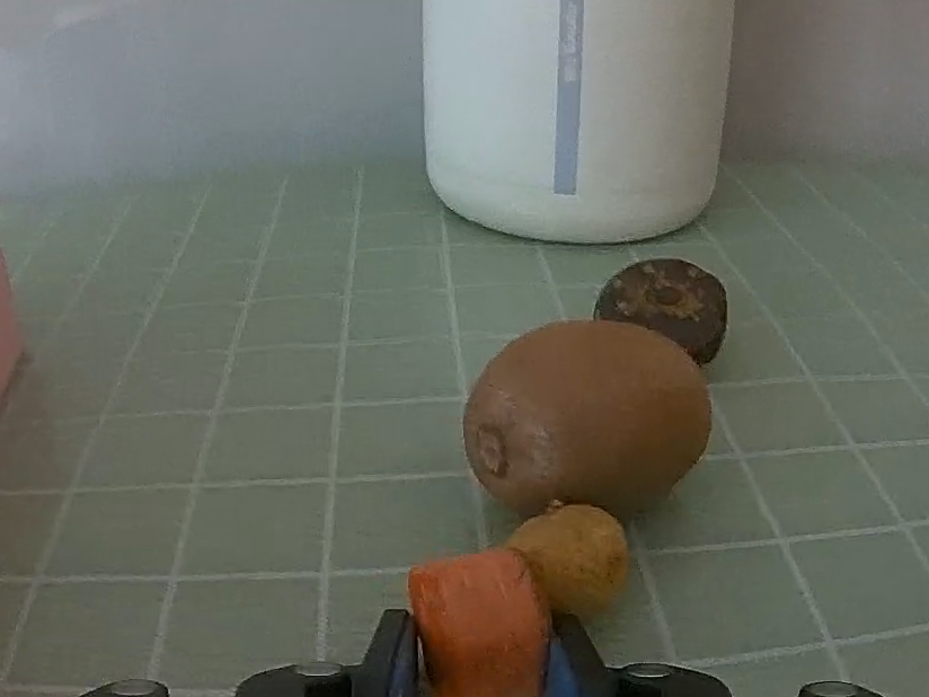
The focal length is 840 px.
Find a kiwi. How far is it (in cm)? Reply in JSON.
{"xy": [592, 412], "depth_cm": 18.1}
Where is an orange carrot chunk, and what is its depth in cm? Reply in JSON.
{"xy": [479, 606], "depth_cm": 13.6}
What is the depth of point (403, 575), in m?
0.190
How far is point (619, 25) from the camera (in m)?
0.275
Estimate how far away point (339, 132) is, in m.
0.413
